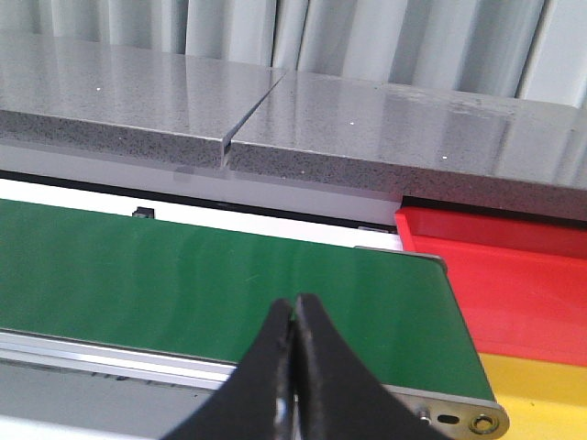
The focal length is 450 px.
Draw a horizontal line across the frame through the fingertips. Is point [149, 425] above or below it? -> below
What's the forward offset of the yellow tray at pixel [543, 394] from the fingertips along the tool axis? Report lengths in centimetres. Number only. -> 17.7
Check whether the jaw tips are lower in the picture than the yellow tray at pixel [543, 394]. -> no
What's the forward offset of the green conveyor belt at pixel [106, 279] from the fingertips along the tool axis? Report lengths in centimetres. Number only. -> 17.4
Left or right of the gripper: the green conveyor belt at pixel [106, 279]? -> left
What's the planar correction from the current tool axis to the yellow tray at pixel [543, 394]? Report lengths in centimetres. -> 18.7 right, then 18.1 down
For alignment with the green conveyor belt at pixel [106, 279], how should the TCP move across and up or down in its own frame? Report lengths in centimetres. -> 12.9 left, then 8.2 down
